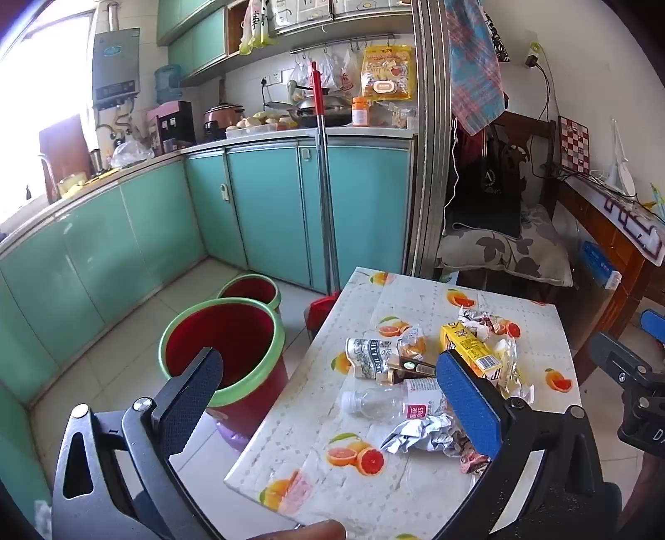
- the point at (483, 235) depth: 708 millimeters
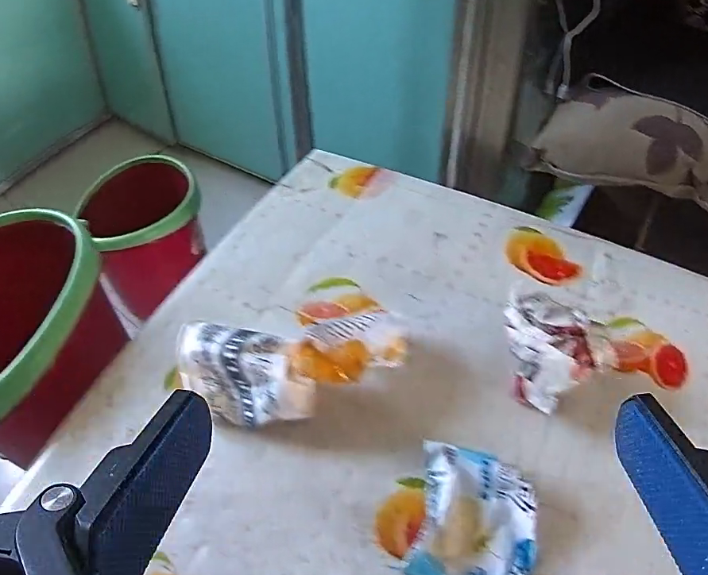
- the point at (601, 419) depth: 300 millimeters
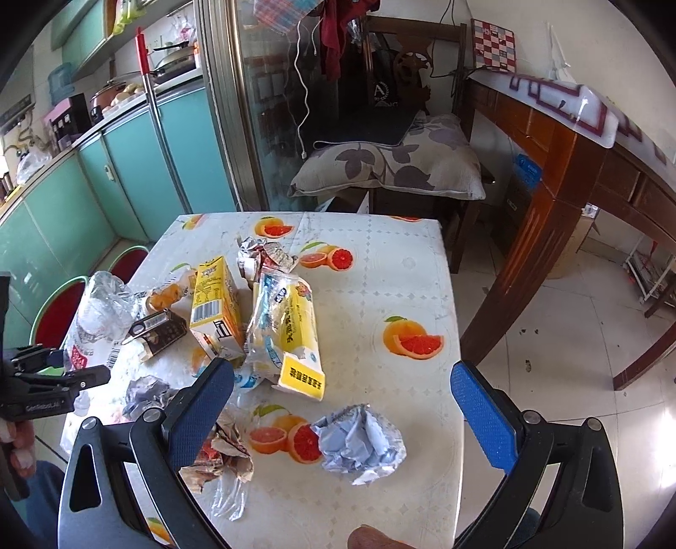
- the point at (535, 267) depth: 313 millimeters
